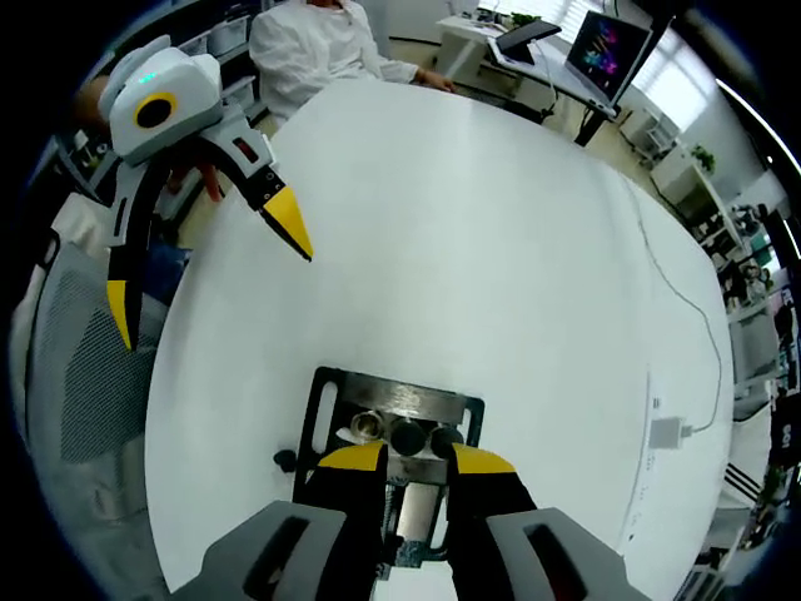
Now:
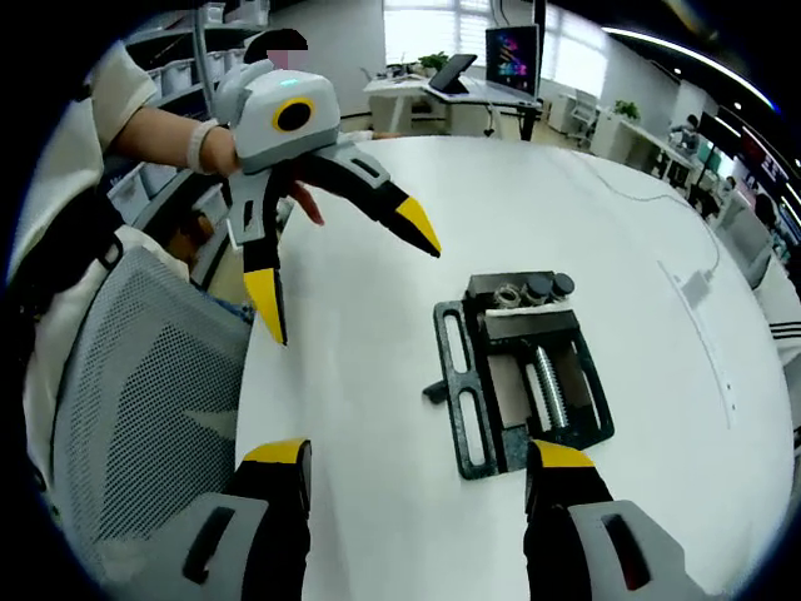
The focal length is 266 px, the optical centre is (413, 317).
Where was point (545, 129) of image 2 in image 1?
[614, 132]
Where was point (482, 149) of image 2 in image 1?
[517, 136]
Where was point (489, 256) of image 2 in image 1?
[426, 311]
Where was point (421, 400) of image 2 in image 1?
[271, 461]
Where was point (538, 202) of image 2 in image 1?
[545, 241]
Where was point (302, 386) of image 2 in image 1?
[189, 397]
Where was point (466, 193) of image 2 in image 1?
[454, 196]
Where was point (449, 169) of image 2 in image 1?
[456, 152]
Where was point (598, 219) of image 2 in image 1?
[611, 292]
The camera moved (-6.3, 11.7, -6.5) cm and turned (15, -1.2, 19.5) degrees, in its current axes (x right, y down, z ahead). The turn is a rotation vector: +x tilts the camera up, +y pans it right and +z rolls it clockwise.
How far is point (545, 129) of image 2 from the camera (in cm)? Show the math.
Match in image 1: (614, 132)
Lens distortion: too large to triangulate
Depth by eye ≈ 308.0 cm
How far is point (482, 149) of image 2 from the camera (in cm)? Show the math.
Match in image 1: (517, 136)
Lens distortion: too large to triangulate
Depth by eye ≈ 48.1 cm
